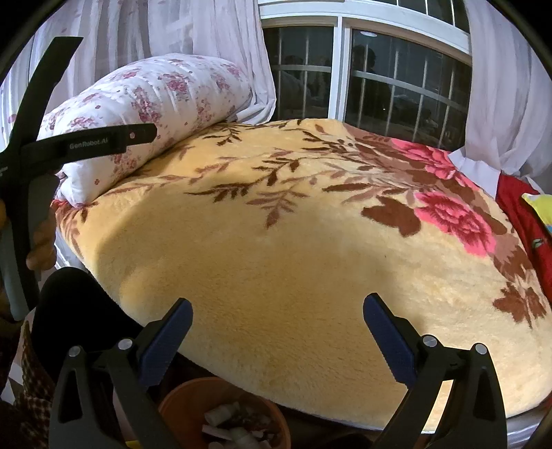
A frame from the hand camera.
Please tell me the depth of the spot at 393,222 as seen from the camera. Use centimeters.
28.3 centimeters or so.

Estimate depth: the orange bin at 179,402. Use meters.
It's about 0.286 meters away.

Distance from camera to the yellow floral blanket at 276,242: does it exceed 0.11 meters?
yes

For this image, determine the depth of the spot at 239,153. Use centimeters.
About 43.3 centimeters from the camera.

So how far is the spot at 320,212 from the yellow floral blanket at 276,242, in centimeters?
~10.6 centimeters

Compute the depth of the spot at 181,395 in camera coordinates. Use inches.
Around 11.1 inches.

